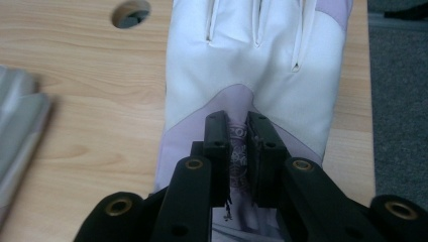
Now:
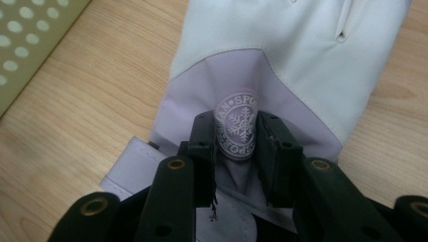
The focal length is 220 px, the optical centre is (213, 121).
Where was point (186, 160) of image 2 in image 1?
on the gripper
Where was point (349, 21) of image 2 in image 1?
moved
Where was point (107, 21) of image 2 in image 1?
out of view
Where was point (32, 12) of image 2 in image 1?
out of view
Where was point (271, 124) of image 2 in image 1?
on the gripper
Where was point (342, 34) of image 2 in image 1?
moved
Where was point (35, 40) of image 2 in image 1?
out of view
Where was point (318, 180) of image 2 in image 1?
on the gripper
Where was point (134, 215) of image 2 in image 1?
on the gripper
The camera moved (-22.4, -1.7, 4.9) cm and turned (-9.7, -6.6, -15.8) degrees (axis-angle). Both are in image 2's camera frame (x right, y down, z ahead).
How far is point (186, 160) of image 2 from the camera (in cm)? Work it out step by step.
Same point in image 1: it moves with the camera, so can't triangulate
Depth by eye ~ 7.3 cm
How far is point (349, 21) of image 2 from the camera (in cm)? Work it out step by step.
Same point in image 1: it moved, so can't triangulate
Depth by eye ~ 9.7 cm
